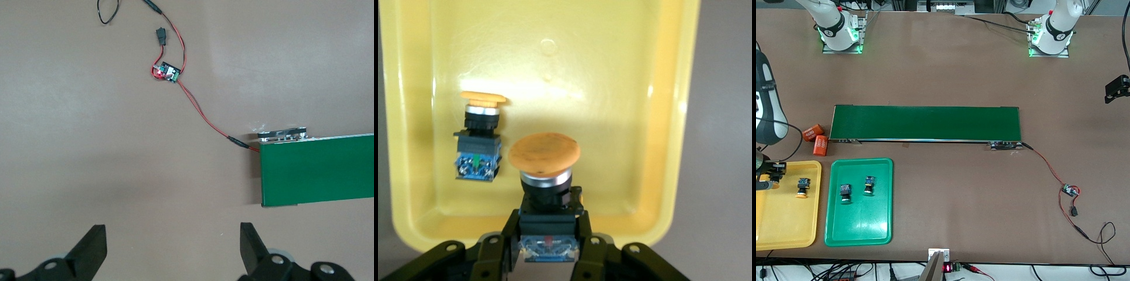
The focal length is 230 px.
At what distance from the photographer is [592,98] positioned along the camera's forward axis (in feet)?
0.759

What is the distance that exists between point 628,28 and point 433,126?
0.215 metres

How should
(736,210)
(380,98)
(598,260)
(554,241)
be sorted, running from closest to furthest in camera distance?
1. (598,260)
2. (554,241)
3. (380,98)
4. (736,210)

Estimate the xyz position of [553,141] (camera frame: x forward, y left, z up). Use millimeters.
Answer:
(139, 8, 0)

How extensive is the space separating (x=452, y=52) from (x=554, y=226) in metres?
0.182

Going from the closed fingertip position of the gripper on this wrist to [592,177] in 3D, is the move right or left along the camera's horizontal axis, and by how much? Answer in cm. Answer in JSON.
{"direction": "right", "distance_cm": 3.9}

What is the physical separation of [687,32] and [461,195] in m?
0.270

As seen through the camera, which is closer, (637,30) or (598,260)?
(598,260)

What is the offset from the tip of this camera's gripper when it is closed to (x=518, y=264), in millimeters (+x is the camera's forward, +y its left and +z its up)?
(81, 42, -74)

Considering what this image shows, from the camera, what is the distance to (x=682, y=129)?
22.1 centimetres

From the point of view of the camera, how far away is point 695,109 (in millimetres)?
247

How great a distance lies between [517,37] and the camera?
21.4 centimetres

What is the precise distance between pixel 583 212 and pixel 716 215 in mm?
218

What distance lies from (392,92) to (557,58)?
14.5 cm

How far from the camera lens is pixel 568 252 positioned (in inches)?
5.36

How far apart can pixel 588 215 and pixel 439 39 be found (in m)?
0.201

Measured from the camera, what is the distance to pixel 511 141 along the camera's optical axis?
22.9cm

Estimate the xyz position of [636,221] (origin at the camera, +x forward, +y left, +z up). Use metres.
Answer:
(0.247, -0.077, -0.087)

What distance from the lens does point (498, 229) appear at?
0.744 ft

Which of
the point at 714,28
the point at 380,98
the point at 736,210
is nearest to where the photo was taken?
the point at 380,98

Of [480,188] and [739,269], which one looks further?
[739,269]

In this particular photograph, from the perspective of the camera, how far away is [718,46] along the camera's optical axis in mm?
241

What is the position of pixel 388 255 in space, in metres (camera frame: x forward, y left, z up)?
(0.227, 0.180, -0.115)

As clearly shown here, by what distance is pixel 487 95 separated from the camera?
0.654 feet

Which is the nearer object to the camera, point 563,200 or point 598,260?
point 598,260

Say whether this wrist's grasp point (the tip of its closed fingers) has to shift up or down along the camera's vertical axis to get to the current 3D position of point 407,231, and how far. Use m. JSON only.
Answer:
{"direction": "down", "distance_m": 0.022}

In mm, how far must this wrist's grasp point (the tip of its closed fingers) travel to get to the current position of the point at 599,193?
96
